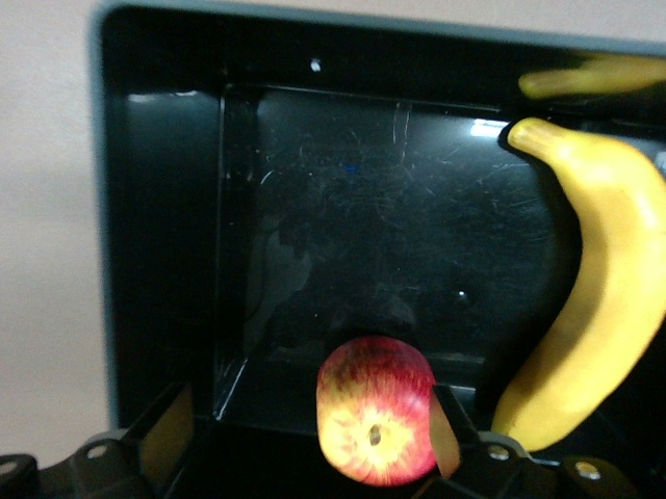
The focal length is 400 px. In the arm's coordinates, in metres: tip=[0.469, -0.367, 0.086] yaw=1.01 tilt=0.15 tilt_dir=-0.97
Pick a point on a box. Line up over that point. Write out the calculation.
Box: at (315, 186)
Going straight down, the gripper lands at: (328, 321)
Gap right in the image ~ -0.005 m
Gap up in the image ~ 0.084 m
Image right, in the arm's axes = (cos(yaw), sin(yaw)) = (cos(1.01), sin(1.01)) = (0.532, 0.847)
Image up, in the arm's axes = (-sin(yaw), cos(yaw)) = (-0.847, 0.532)
Move = gap right * image right + gap up * image up = -0.005 * (0.532, 0.847) + 0.084 * (-0.847, 0.532) = (-0.074, 0.040) m
Target = tip + move = (0.469, -0.367) + (-0.074, 0.040) = (0.395, -0.327) m
Length of the move = sqrt((-0.074)**2 + 0.040**2) = 0.084 m
Lined up before moving (within 0.02 m)? 0.084 >= 0.02, so no
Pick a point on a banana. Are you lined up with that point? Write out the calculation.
Banana: at (609, 319)
Going straight down, the gripper lands at: (328, 321)
Gap right in the image ~ 0.145 m
Gap up in the image ~ 0.017 m
Image right, in the arm's axes = (cos(yaw), sin(yaw)) = (cos(1.01), sin(1.01)) = (0.532, 0.847)
Image up, in the arm's axes = (-sin(yaw), cos(yaw)) = (-0.847, 0.532)
Move = gap right * image right + gap up * image up = 0.145 * (0.532, 0.847) + 0.017 * (-0.847, 0.532) = (0.063, 0.132) m
Target = tip + move = (0.469, -0.367) + (0.063, 0.132) = (0.532, -0.235) m
Length of the move = sqrt(0.063**2 + 0.132**2) = 0.146 m
Lined up (within 0.02 m)? 0.146 >= 0.02, so no
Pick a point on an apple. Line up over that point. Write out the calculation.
Apple: at (376, 379)
Going straight down, the gripper lands at: (328, 321)
Gap right in the image ~ 0.028 m
Gap up in the image ~ -0.007 m
Image right, in the arm's axes = (cos(yaw), sin(yaw)) = (cos(1.01), sin(1.01)) = (0.532, 0.847)
Image up, in the arm's axes = (-sin(yaw), cos(yaw)) = (-0.847, 0.532)
Move = gap right * image right + gap up * image up = 0.028 * (0.532, 0.847) + (-0.007) * (-0.847, 0.532) = (0.021, 0.020) m
Target = tip + move = (0.469, -0.367) + (0.021, 0.020) = (0.490, -0.347) m
Length of the move = sqrt(0.021**2 + 0.020**2) = 0.029 m
Lined up before moving (within 0.02 m)? 0.029 >= 0.02, so no
